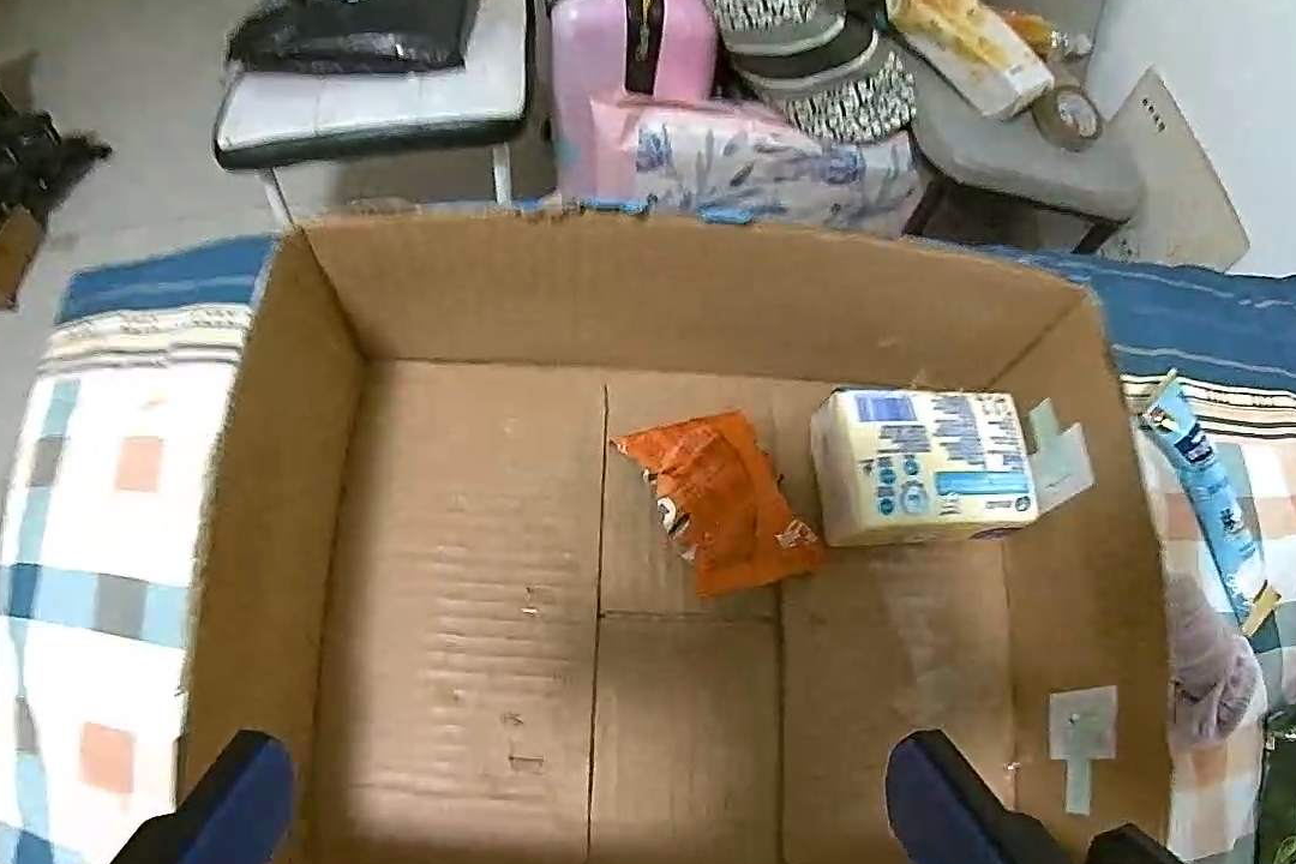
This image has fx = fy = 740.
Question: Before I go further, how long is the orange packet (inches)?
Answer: 3.0 inches or so.

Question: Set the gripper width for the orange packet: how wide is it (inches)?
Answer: 2.0 inches wide.

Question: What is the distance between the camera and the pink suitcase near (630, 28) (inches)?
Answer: Roughly 32.2 inches from the viewpoint.

